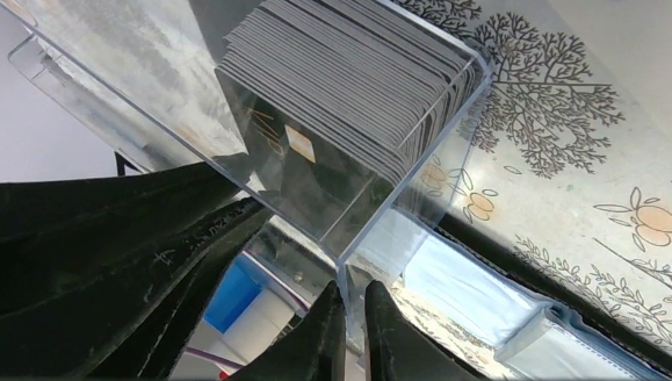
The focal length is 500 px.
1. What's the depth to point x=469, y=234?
About 0.201m.
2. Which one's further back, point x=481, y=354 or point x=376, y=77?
Point x=481, y=354.
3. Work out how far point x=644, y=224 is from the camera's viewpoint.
About 0.126m.
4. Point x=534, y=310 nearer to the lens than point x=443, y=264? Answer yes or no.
Yes.
